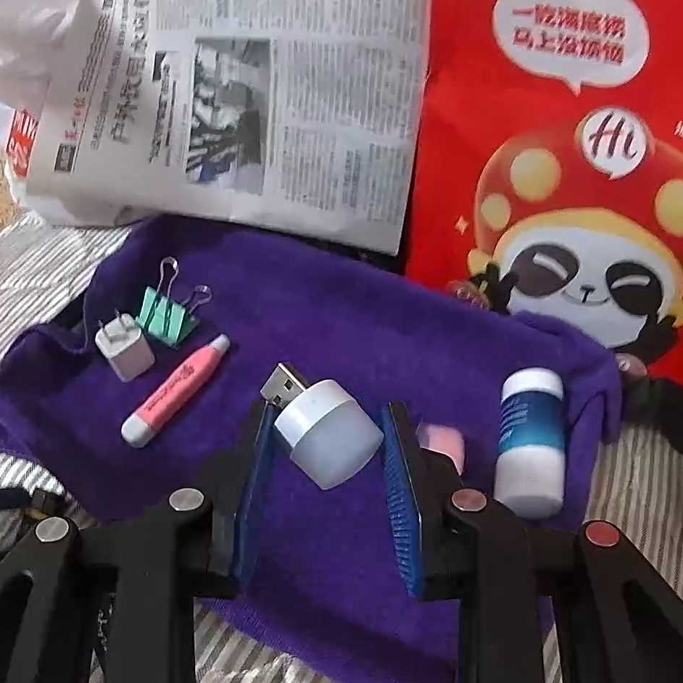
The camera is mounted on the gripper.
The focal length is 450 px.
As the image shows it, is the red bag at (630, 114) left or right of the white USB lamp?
right
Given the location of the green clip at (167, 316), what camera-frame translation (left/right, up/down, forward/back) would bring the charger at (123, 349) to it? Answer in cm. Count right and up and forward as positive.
+1.8, +1.9, +3.2
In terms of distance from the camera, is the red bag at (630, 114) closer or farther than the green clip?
closer
